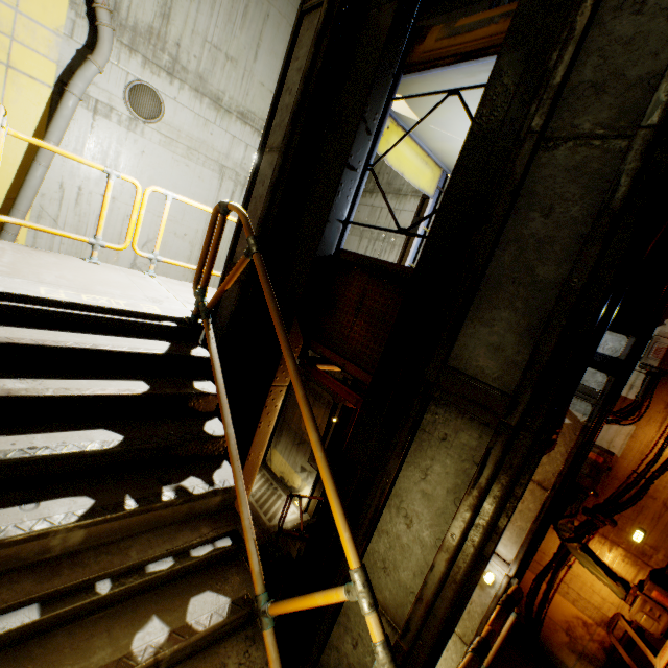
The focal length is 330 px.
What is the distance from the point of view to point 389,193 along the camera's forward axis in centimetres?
1102

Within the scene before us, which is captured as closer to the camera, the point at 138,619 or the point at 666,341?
the point at 138,619

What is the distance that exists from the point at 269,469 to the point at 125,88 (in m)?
12.7

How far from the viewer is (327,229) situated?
11.6ft

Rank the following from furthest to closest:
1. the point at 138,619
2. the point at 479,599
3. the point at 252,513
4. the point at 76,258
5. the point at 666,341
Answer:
the point at 252,513, the point at 666,341, the point at 479,599, the point at 76,258, the point at 138,619

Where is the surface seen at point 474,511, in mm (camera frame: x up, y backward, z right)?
(-969, -1819, 765)

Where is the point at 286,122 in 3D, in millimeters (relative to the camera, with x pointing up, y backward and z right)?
(2314, -3656, -520)

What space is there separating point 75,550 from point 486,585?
5885mm

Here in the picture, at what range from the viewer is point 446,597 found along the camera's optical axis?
1931 millimetres

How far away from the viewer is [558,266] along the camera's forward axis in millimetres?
1725

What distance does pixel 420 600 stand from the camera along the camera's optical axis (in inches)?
77.2

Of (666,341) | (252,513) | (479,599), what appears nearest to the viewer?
(479,599)

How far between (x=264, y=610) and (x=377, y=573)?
0.82 m

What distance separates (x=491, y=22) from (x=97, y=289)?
182 inches

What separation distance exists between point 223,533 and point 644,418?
7.55 m

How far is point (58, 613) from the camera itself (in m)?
1.89

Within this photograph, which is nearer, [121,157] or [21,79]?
[21,79]

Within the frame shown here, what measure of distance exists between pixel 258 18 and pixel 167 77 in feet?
9.70

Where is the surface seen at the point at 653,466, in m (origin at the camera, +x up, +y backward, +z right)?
(-2.40, -6.07, 5.81)

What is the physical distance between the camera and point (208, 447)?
10.0 ft

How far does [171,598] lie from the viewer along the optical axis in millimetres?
2316

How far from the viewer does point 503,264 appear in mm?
1914

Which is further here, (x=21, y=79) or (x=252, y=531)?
(x=21, y=79)
